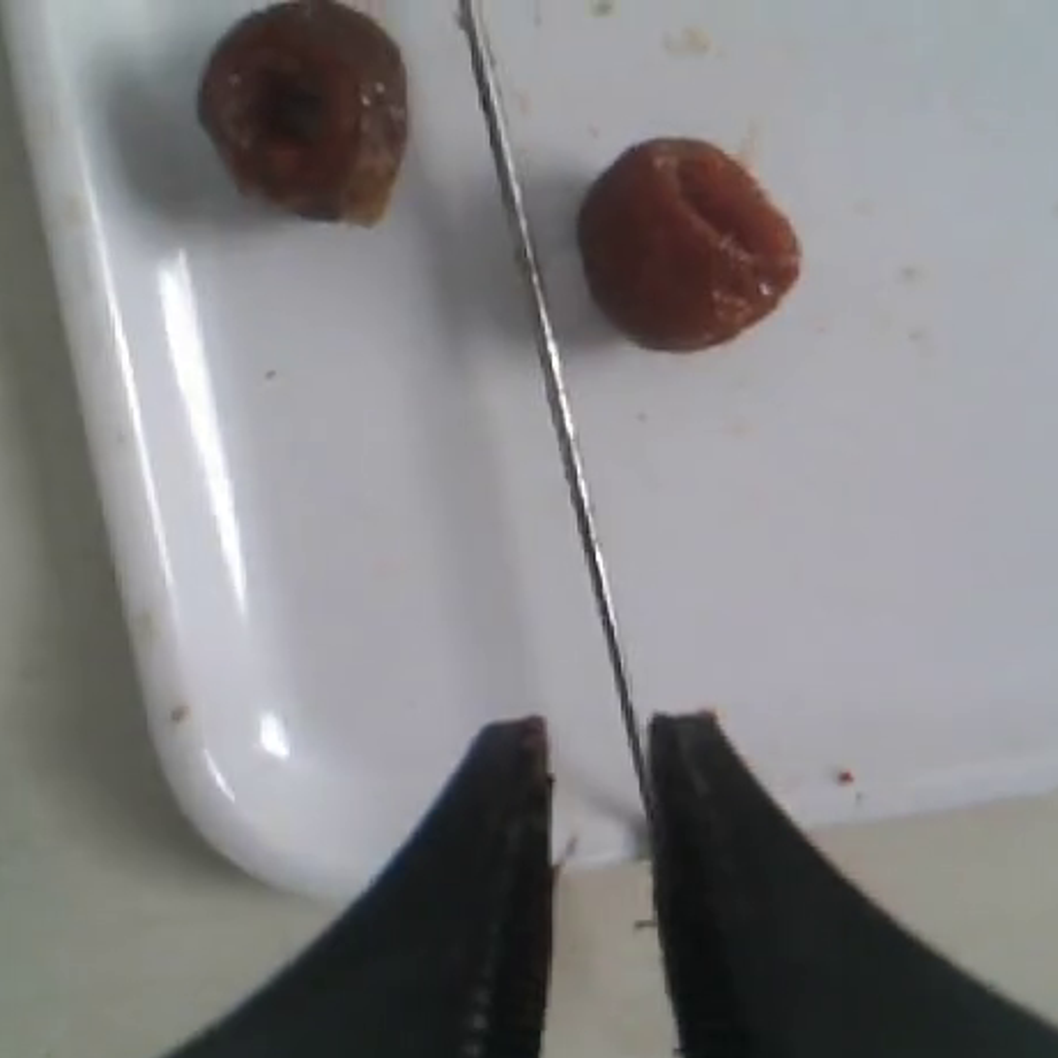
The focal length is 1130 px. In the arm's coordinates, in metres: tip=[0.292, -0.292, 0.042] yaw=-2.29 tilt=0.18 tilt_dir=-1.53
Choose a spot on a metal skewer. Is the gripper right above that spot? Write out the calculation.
Metal skewer: at (484, 67)
Going straight down, the gripper lands at: (543, 629)
Offset right in the image ≈ -0.007 m
Offset up in the image ≈ 0.081 m
Image right, in the arm's axes = (cos(yaw), sin(yaw)) = (cos(-2.29), sin(-2.29)) = (-0.659, -0.752)
Image up, in the arm's axes = (-sin(yaw), cos(yaw)) = (0.752, -0.659)
Move = offset right · image right + offset up · image up = -0.007 · (-0.659, -0.752) + 0.081 · (0.752, -0.659) = (0.066, -0.048) m
Goal = tip + move = (0.292, -0.292) + (0.066, -0.048) = (0.358, -0.340) m
Distance to move = √(0.066² + (-0.048)²) = 0.082 m
Lined up (within 0.02 m)? 0.082 ≥ 0.02, so no
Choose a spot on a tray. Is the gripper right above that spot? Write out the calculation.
Tray: at (969, 534)
Going straight down, the gripper lands at: (543, 629)
Offset right in the image ≈ 0.067 m
Offset up in the image ≈ 0.012 m
Image right, in the arm's axes = (cos(yaw), sin(yaw)) = (cos(-2.29), sin(-2.29)) = (-0.659, -0.752)
Image up, in the arm's axes = (-sin(yaw), cos(yaw)) = (0.752, -0.659)
Move = offset right · image right + offset up · image up = 0.067 · (-0.659, -0.752) + 0.012 · (0.752, -0.659) = (-0.035, -0.058) m
Goal = tip + move = (0.292, -0.292) + (-0.035, -0.058) = (0.257, -0.350) m
Distance to move = √((-0.035)² + (-0.058)²) = 0.068 m
Lined up (within 0.02 m)? 0.068 ≥ 0.02, so no
